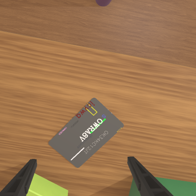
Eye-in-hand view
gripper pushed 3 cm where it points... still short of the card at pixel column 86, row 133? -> Yes
